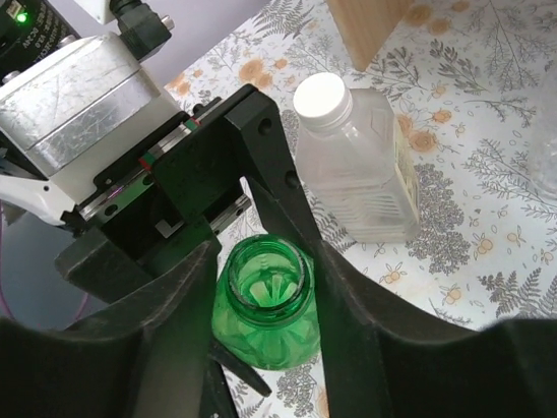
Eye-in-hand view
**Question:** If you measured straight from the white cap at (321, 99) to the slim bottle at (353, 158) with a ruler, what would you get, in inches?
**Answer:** 2.0

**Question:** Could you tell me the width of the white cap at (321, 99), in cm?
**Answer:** 3.8

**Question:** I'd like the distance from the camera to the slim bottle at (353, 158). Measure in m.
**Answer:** 0.297

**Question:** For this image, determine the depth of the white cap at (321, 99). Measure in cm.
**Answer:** 27.6

